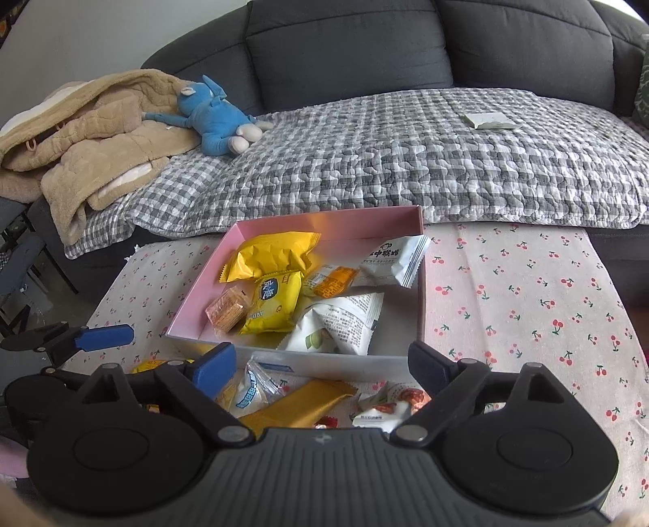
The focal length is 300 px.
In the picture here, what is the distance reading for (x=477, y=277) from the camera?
0.970ft

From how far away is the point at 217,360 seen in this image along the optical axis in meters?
0.112

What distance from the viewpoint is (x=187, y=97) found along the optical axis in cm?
67.9

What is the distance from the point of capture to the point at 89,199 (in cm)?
57.6

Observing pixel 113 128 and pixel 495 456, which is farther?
pixel 113 128

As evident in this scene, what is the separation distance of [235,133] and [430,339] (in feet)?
2.099

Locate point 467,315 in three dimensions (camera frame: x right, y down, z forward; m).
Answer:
(0.142, 0.039, 0.268)

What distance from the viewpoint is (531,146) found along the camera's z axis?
0.330 meters

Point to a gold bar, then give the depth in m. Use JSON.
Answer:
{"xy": [299, 403], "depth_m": 0.217}

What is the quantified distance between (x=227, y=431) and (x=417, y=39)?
90.7cm

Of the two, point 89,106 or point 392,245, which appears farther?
point 89,106

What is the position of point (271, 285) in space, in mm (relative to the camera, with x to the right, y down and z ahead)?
(-54, 11, 325)

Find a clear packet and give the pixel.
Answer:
(253, 387)

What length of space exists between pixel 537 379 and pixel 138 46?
1.606 m

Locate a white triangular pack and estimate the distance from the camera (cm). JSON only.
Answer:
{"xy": [344, 320], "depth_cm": 24.4}

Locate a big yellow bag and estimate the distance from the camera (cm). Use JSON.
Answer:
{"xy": [270, 259], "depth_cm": 34.4}

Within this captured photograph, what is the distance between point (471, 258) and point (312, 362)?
0.216 m

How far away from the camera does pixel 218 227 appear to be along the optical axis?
455 millimetres

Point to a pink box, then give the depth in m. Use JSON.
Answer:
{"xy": [194, 291], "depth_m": 0.330}

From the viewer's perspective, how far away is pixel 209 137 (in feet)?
2.195

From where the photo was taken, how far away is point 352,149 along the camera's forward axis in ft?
1.448

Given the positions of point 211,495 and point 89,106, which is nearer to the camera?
point 211,495
